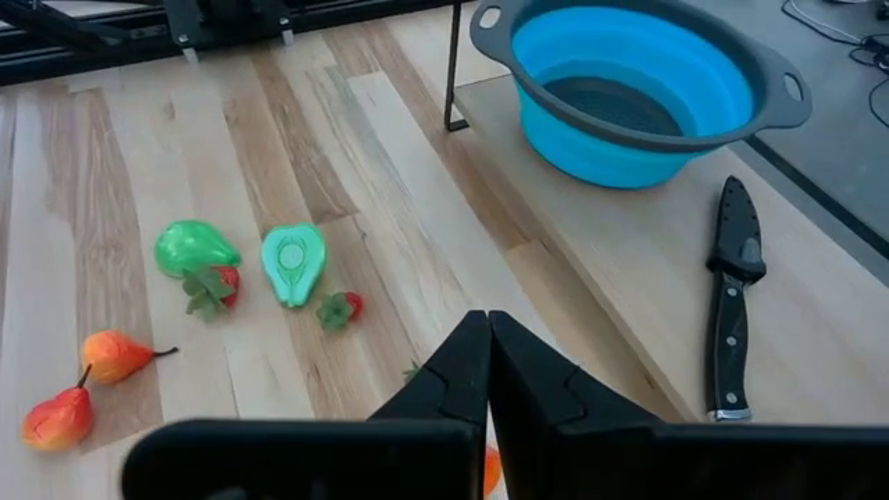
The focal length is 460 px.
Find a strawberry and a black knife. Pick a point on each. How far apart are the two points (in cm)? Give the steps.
Strawberry: at (211, 284), depth ≈ 31.3 cm
Black knife: at (736, 264), depth ≈ 30.9 cm
Gap in the image plane ≈ 36.1 cm
Depth gap = 31.3 − 30.9 = 0.4 cm
Straight-line distance = √(gap in the image plane² + depth gap²) = √(36.1² + 0.4²) = 36.1 cm
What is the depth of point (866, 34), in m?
2.325
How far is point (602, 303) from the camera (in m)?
0.314
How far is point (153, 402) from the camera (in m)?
0.293
